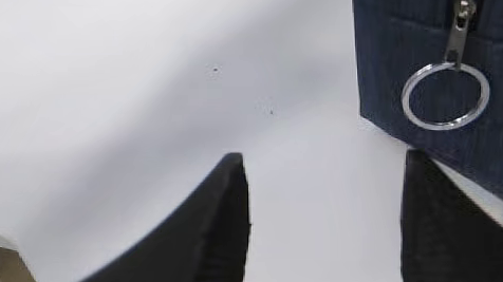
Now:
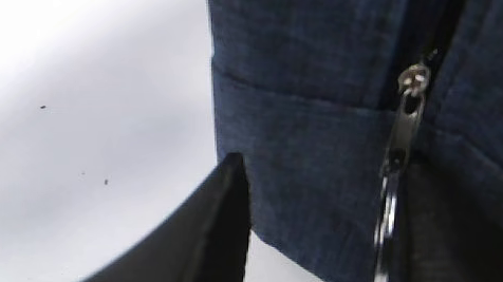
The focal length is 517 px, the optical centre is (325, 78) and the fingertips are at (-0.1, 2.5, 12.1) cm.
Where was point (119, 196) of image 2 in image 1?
[280, 121]
